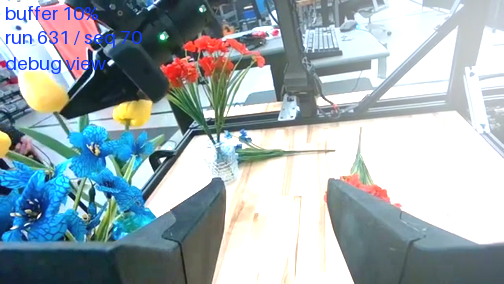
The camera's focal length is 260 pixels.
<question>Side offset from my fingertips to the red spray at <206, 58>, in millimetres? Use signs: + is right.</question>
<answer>-102</answer>
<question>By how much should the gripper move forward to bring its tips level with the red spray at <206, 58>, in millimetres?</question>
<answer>415</answer>
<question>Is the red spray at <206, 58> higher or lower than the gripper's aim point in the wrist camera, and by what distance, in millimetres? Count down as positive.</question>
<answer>-43</answer>
